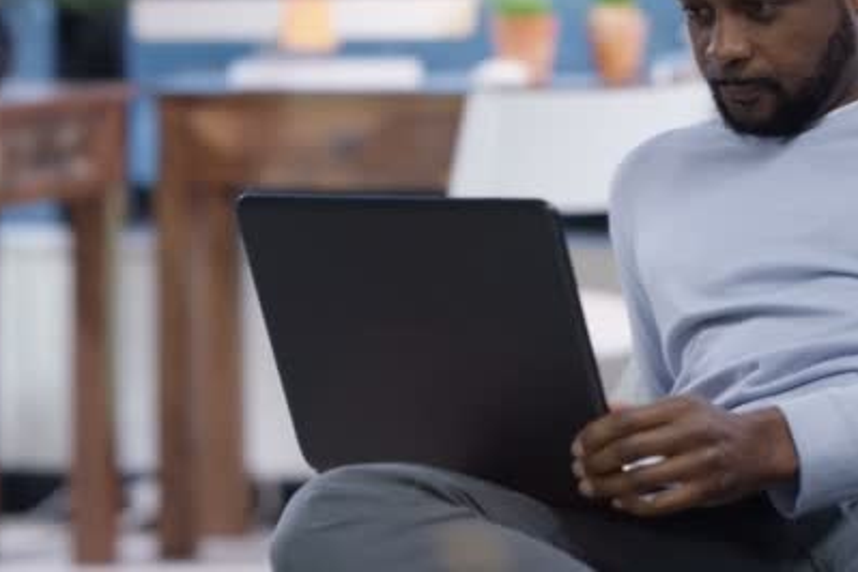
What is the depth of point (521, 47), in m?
6.95
